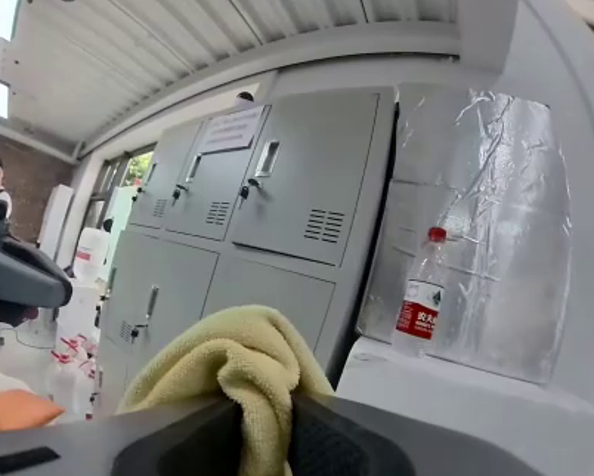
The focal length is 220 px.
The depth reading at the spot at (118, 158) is 300.7 cm.
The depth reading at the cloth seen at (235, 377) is 8.1 cm.
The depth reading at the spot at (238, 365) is 8.2 cm.
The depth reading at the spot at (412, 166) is 49.4 cm.
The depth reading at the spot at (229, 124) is 67.3 cm.
